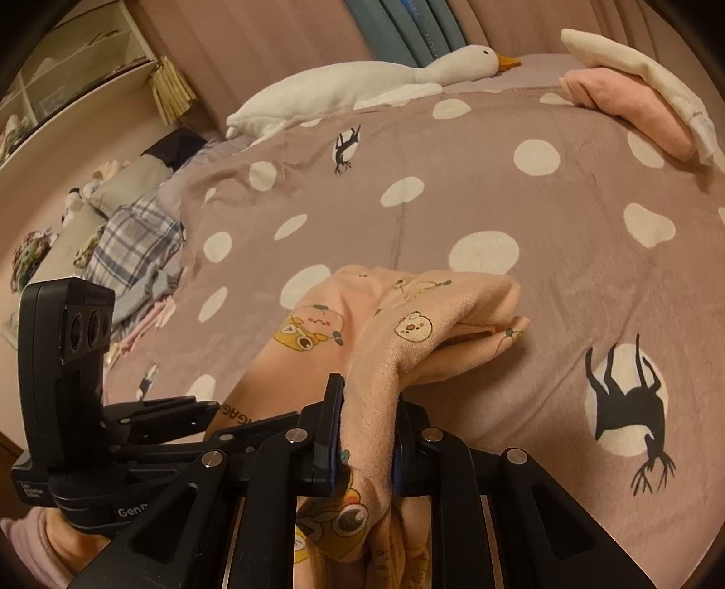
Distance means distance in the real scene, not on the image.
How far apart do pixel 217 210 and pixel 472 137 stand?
542 mm

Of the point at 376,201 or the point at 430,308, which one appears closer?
the point at 430,308

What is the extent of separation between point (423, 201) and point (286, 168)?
33.3 centimetres

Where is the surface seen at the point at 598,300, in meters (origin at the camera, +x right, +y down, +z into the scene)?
(0.176, -0.008, 0.152)

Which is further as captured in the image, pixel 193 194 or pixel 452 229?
pixel 193 194

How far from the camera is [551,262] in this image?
196 millimetres

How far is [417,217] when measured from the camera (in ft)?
1.049

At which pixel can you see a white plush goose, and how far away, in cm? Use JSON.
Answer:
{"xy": [363, 82], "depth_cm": 50.4}

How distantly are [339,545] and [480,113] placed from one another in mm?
504

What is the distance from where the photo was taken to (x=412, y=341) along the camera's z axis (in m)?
0.104

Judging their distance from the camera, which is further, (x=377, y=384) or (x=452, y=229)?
(x=452, y=229)

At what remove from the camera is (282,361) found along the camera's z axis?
170mm

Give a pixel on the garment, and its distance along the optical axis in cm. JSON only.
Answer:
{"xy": [408, 326], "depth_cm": 10.8}

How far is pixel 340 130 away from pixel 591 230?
0.470 metres

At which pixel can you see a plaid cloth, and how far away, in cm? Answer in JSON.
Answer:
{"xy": [132, 245], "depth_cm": 70.4}

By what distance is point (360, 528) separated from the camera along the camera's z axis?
0.223 feet

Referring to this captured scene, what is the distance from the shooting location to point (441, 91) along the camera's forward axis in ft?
1.558

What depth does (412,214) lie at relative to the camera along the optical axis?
327 mm

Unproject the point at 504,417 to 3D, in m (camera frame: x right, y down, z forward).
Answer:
(0.084, 0.063, 0.141)

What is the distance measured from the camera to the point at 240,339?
30.8 cm
